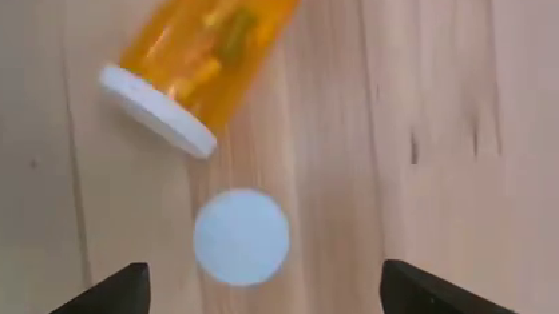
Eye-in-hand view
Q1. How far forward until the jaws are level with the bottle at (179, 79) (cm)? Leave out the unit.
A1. 5

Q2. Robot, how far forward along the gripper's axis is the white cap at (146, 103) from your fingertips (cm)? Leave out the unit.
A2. 4

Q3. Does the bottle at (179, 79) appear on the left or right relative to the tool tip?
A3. left

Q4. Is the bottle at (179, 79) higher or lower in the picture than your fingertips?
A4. higher

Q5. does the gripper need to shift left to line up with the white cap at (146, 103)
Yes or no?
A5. yes

